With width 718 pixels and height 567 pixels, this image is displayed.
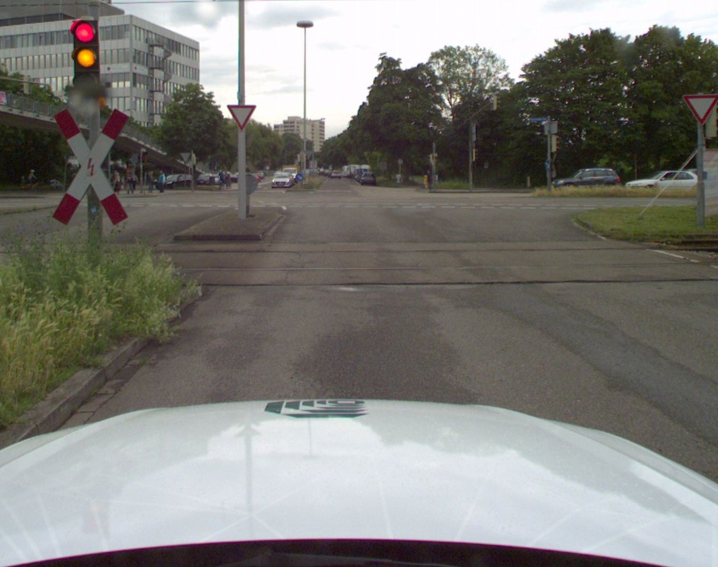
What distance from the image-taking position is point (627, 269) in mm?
9793

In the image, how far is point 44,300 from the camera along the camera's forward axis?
17.3ft

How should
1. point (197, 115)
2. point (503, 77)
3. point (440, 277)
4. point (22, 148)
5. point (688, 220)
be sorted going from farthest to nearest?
point (503, 77) > point (22, 148) > point (197, 115) > point (688, 220) > point (440, 277)

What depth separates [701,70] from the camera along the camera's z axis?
165 ft

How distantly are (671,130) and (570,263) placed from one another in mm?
47879

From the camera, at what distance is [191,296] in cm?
706

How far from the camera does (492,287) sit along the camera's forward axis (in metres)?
8.17

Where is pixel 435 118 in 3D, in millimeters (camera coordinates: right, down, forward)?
(8109, -17283, 63912)

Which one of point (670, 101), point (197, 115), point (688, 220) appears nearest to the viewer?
point (688, 220)

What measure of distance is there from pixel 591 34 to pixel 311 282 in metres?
53.9

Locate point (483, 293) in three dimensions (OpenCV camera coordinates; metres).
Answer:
(1.51, 0.09, 7.87)

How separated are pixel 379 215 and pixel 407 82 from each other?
50067 millimetres

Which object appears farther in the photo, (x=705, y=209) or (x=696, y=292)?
(x=705, y=209)

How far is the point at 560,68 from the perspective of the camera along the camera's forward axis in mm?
55163

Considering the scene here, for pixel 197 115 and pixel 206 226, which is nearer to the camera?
pixel 206 226

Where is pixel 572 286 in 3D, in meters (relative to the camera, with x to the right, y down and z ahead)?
(2.74, -0.01, 8.32)

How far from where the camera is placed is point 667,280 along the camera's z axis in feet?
29.3

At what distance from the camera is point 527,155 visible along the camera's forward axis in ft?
205

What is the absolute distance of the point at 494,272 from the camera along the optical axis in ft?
31.1

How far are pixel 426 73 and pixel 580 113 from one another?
20.3 meters

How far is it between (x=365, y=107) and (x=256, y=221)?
179 feet

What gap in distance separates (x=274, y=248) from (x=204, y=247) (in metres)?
1.48

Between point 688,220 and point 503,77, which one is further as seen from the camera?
point 503,77
